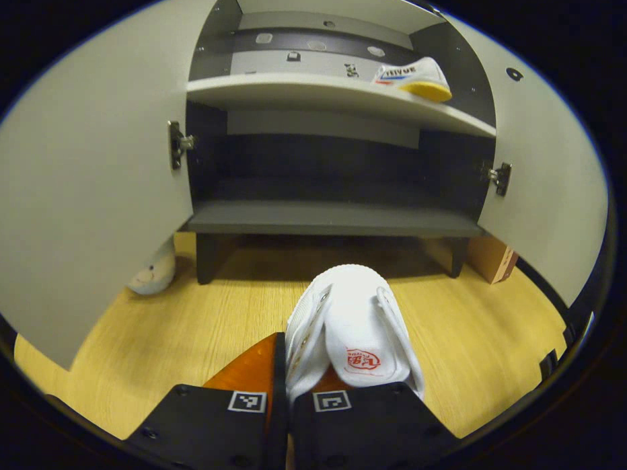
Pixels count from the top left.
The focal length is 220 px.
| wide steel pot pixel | not in frame |
| depth excess of the open shoe cabinet located at [329, 218] over the spot at [329, 337] | 188mm |
| white shoe position in the image | [352, 329] |
| wooden floor pixel | [174, 342] |
